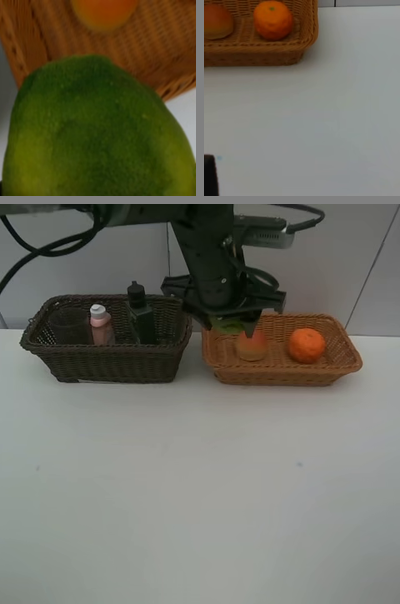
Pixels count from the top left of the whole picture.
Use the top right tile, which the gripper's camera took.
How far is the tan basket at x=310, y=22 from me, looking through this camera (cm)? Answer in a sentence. The distance from the camera to the tan basket at x=310, y=22 comes out to 52.8 centimetres.
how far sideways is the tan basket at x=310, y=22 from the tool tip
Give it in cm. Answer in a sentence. Lining my fingers up with the tan basket at x=310, y=22 takes a sideways move of 1.0 centimetres to the left.
